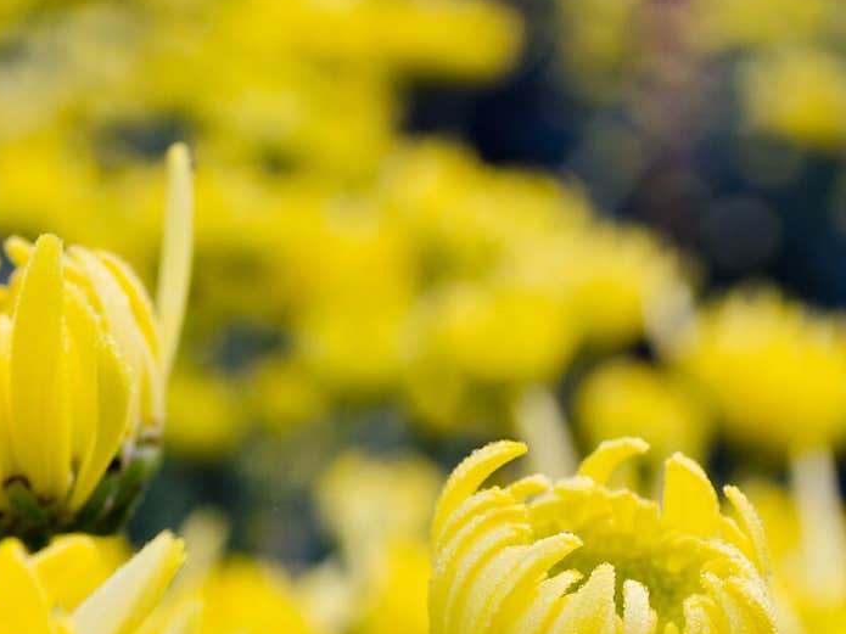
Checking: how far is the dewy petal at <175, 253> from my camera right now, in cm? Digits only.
35
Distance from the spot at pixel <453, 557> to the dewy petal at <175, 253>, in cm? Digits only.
7
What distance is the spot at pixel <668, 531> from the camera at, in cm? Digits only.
32
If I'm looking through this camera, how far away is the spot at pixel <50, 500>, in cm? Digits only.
33
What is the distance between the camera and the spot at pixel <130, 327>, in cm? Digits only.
33
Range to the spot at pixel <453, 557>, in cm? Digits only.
30
